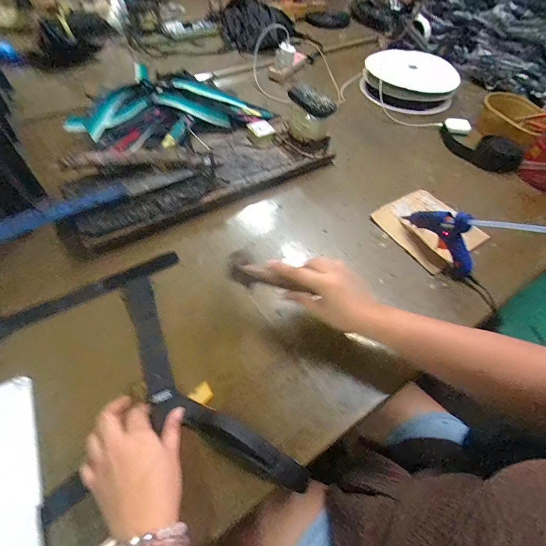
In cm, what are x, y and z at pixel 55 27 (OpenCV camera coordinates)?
(-66.6, -75.1, 94.5)

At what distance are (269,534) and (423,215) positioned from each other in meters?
0.52

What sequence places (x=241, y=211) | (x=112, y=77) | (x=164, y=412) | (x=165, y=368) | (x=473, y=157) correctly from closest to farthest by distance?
1. (x=164, y=412)
2. (x=165, y=368)
3. (x=241, y=211)
4. (x=473, y=157)
5. (x=112, y=77)

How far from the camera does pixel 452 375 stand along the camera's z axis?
0.35 m

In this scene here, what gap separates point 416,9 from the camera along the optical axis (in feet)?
3.27

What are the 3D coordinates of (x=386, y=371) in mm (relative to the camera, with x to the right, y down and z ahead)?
(150, 131, 408)

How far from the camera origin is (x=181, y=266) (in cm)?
50.5

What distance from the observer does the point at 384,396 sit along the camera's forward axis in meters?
0.39

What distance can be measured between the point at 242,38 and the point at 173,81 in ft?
1.44

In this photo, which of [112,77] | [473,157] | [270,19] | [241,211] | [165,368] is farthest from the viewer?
[270,19]

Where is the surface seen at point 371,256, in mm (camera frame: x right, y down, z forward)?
(171, -29, 537)

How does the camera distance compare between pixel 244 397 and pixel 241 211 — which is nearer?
pixel 244 397

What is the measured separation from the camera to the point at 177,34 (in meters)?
1.04

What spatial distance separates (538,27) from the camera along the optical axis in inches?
31.07

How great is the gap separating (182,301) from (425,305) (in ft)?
1.25

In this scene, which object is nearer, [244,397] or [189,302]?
[244,397]

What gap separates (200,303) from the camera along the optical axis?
1.553 ft

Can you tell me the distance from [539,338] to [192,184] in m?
1.01

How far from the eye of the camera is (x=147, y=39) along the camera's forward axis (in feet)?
3.15

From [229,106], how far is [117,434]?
71.2cm

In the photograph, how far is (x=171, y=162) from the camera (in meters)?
0.53

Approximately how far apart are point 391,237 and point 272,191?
238 millimetres

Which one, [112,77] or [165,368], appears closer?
[165,368]
